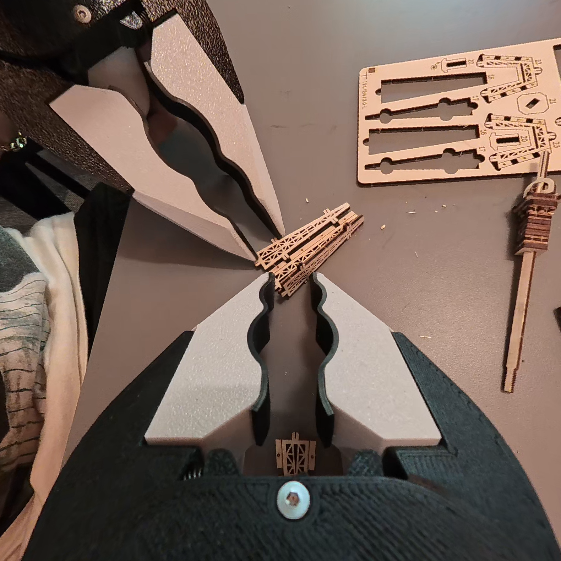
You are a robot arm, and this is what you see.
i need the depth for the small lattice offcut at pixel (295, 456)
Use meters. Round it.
Approx. 0.13 meters.
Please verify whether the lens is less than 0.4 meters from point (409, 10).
Yes.
